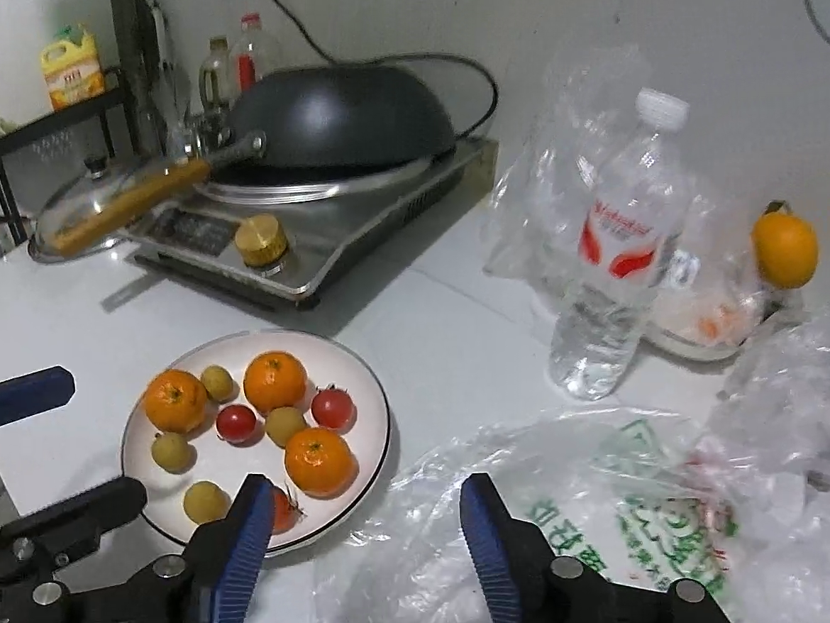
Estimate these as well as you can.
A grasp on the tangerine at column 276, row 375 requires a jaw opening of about 4.3 centimetres.
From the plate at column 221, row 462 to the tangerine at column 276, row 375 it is 6.9 centimetres.
